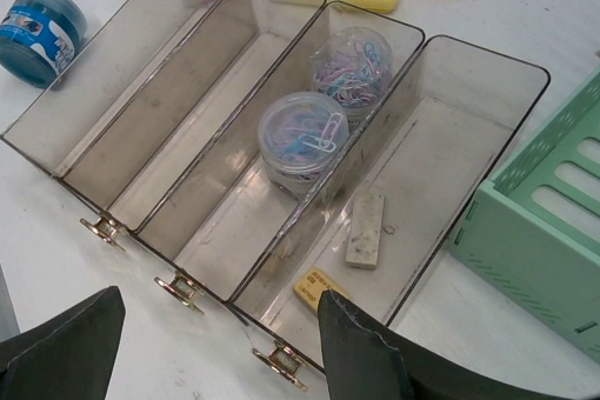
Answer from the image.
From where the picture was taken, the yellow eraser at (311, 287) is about 303 mm away.
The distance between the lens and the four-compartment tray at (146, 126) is 365 mm.
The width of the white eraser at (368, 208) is 19 mm.
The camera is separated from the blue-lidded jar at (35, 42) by 407 mm.
